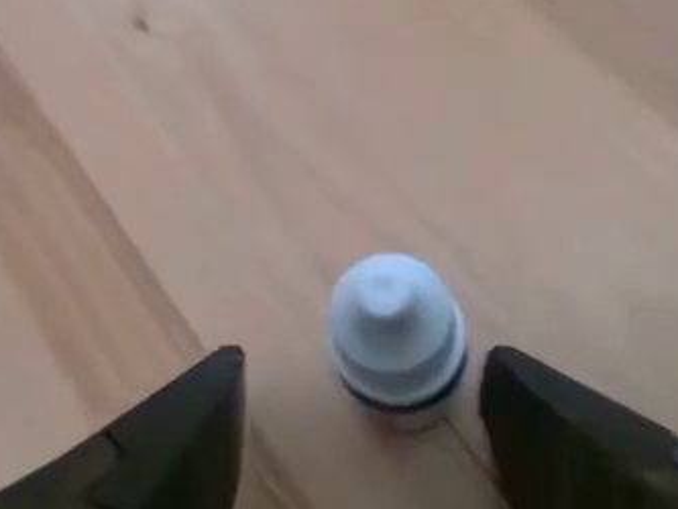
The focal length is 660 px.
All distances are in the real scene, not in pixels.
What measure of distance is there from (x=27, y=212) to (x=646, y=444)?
124 millimetres

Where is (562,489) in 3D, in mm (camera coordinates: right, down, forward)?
(28, 29, 83)

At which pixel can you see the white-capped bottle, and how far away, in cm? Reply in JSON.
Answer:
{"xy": [391, 343], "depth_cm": 8.7}

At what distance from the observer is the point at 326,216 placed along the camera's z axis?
12.7 centimetres

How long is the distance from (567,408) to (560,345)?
31mm

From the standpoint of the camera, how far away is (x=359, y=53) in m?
0.138

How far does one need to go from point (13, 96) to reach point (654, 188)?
0.138 m

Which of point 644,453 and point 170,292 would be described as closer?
point 644,453

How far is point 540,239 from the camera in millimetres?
119

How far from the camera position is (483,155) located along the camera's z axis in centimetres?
12.6

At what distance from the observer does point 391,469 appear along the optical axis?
10.9 centimetres

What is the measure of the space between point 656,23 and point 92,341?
0.412 ft

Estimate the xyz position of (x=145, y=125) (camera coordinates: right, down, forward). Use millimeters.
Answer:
(-42, -28, 141)

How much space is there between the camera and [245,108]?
0.138 m

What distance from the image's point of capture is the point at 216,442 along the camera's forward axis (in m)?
0.083

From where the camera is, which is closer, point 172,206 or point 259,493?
point 259,493

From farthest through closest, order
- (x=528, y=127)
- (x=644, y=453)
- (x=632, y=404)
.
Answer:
(x=528, y=127) → (x=632, y=404) → (x=644, y=453)

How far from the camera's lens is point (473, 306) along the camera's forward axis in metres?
0.116
